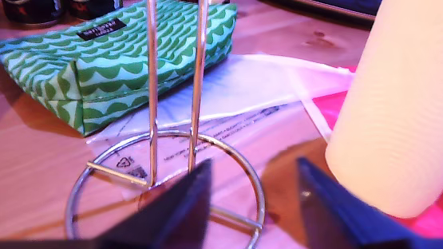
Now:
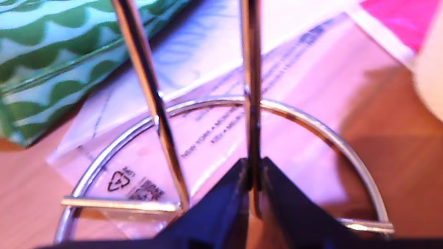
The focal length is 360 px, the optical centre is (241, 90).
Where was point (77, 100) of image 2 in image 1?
[121, 115]
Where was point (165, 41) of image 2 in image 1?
[179, 92]
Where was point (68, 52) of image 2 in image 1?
[126, 86]
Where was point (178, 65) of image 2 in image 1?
[184, 108]
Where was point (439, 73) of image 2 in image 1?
[334, 146]
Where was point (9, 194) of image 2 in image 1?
[70, 159]
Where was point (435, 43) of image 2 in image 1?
[335, 128]
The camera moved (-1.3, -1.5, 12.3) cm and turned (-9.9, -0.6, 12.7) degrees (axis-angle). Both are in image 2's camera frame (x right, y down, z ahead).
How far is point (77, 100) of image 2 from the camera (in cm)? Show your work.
In image 1: (121, 115)
Lens distortion: small
Without the rotation = (121, 115) rotated by (9.9, 0.6, -12.7) degrees = (127, 78)
Parallax in x = 127 - 77 = 50 px
Pixels from centre = 127 - 241 = -114 px
Depth = (focal length * move right - pixels from centre * move ahead) / parallax = (360 * (-1.3) - (-114) * 12.3) / 50 = (-468 - (-1402.2)) / 50 = 934.2 / 50 = 18.7 cm
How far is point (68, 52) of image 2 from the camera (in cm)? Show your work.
In image 1: (126, 86)
Lens distortion: small
Without the rotation = (126, 86) rotated by (9.9, 0.6, -12.7) degrees = (124, 49)
Parallax in x = 124 - 68 = 56 px
Pixels from centre = 124 - 241 = -117 px
Depth = (focal length * move right - pixels from centre * move ahead) / parallax = (360 * (-1.3) - (-117) * 12.3) / 56 = (-468 - (-1439.1)) / 56 = 971.1 / 56 = 17.3 cm
